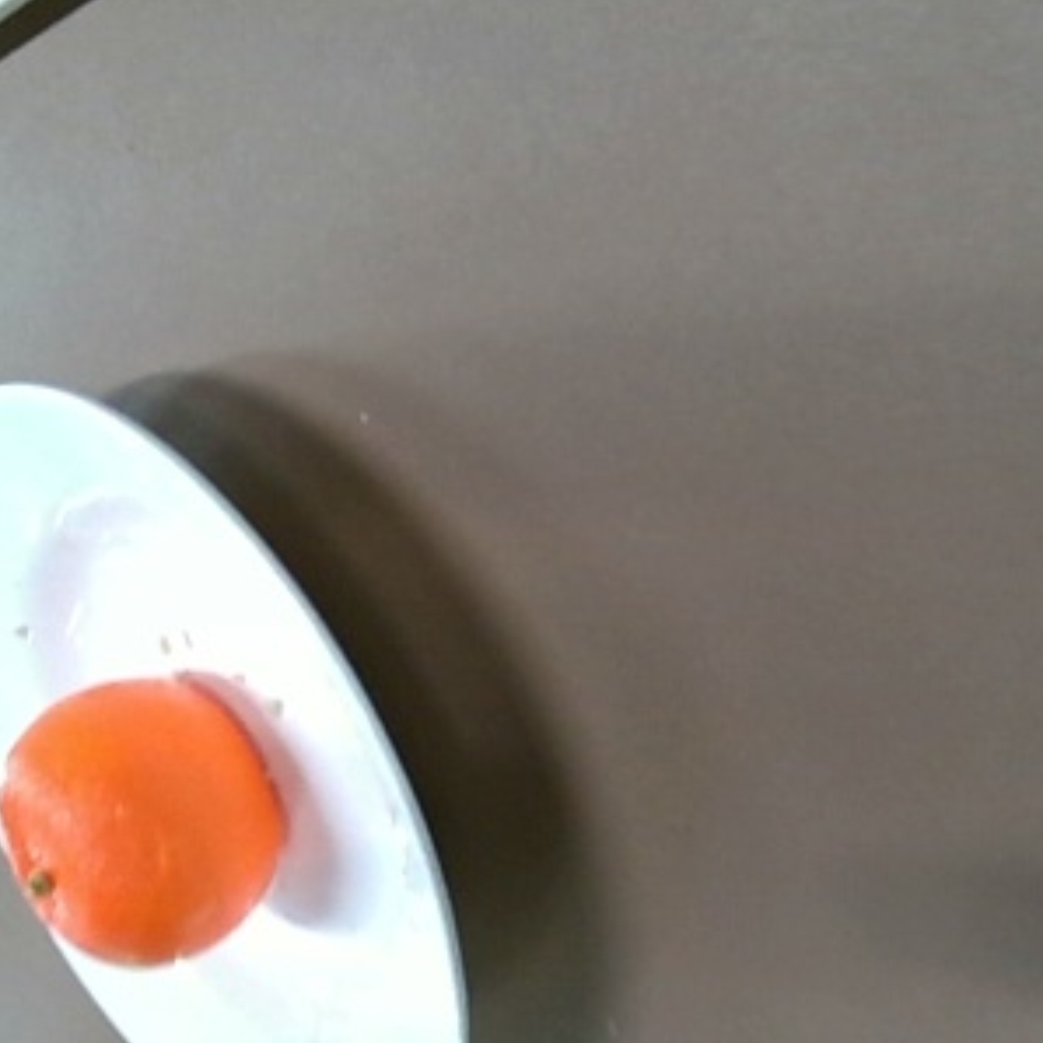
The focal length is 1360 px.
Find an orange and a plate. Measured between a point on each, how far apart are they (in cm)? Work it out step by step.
Orange: pixel (141, 820), depth ≈ 31.8 cm
Plate: pixel (61, 551), depth ≈ 35.7 cm
Offset in the image plane ≈ 7.5 cm
Depth offset = 35.7 - 31.8 = 3.9 cm
Distance = sqrt(offset in the image plane^2 + depth offset^2) = sqrt(7.5^2 + 3.9^2) = 8.5 cm
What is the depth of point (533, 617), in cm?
26.5
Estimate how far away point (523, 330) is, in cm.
23.6
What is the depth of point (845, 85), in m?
0.180
